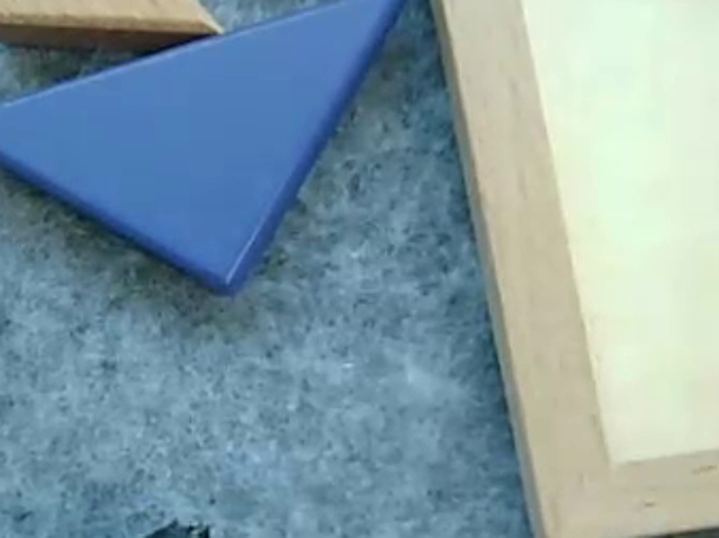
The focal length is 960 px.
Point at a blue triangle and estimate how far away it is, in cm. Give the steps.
Pixel: (188, 147)
Edges: (170, 49), (242, 283)
Span in pixels = sqrt((242 - 170)^2 + (283 - 49)^2) = 245 px
Real span: about 3.3 cm
Depth = focal length * real span / span in pixels = 960 * 3.3 / 245 = 12.9 cm
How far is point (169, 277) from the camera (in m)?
0.136
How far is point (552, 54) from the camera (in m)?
0.128
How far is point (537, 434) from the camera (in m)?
0.122
